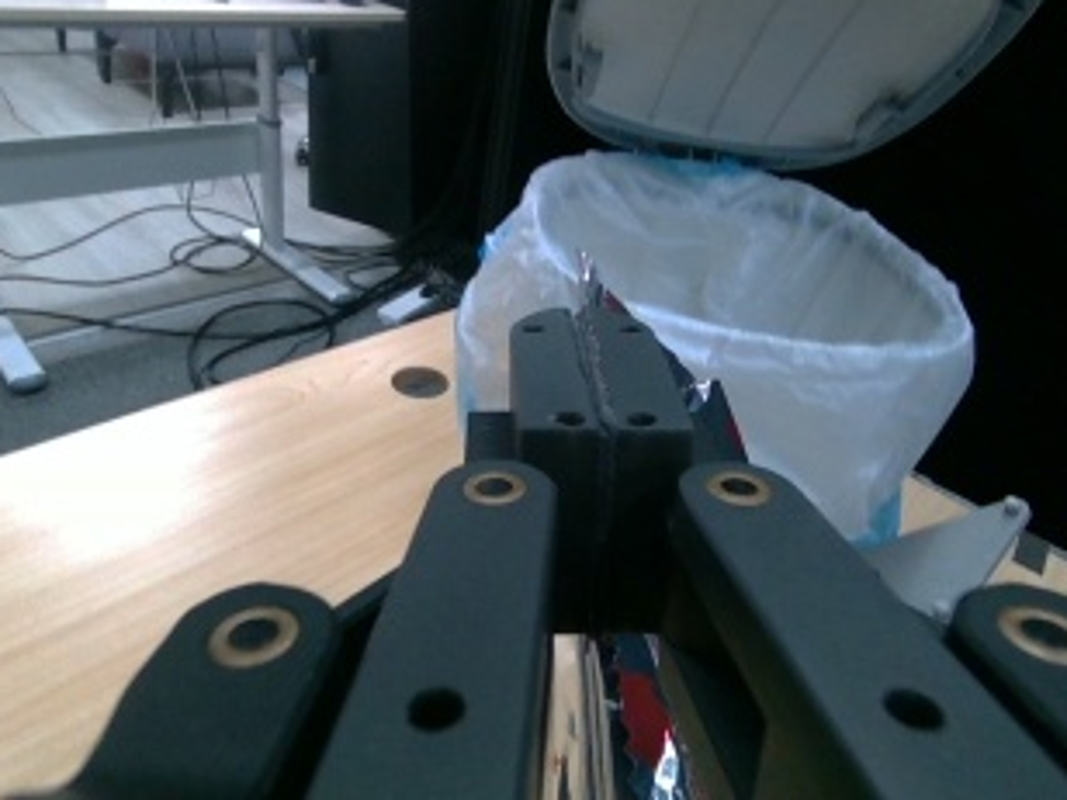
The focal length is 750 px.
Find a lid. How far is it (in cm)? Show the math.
Pixel: (774, 67)
Edges: (552, 69), (978, 69)
Size in pixels = 978 - 552 = 426 px
True size ~ 19.5 cm
Distance = focal length * true size / size in pixels = 750 * 19.5 / 426 = 34.3 cm
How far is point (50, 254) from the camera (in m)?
2.021
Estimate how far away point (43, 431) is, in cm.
144.6
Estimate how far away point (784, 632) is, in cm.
5.8
